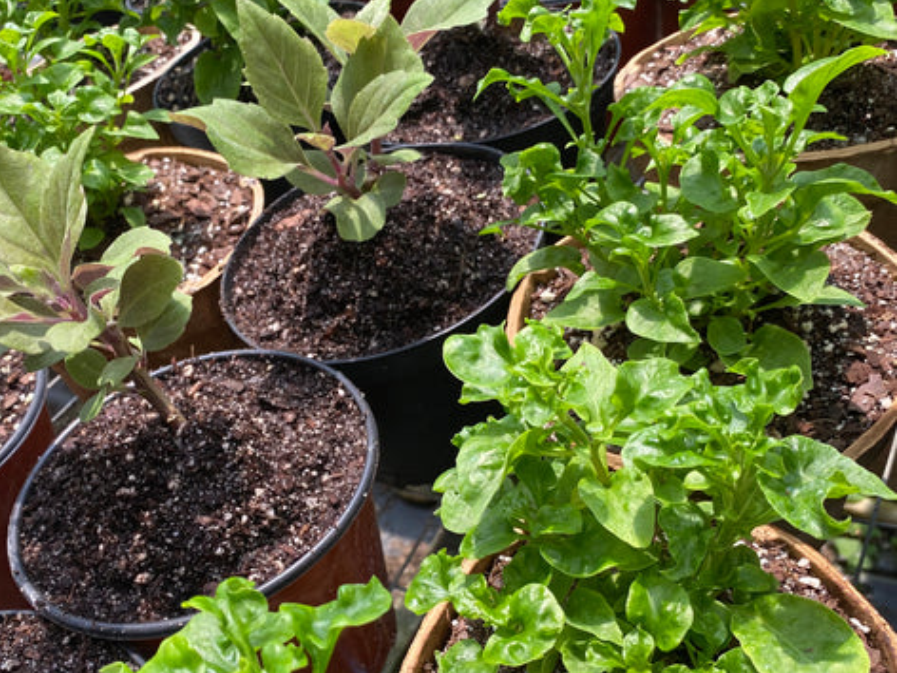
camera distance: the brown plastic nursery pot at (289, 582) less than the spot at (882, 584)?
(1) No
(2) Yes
2
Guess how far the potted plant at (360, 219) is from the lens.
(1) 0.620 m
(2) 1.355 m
1
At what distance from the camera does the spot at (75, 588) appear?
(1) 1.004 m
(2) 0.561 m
2
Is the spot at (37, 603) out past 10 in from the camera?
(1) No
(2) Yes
2
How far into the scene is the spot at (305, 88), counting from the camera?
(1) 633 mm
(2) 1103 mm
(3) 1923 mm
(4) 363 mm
1
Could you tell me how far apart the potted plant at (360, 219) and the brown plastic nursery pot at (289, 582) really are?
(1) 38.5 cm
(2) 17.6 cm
2
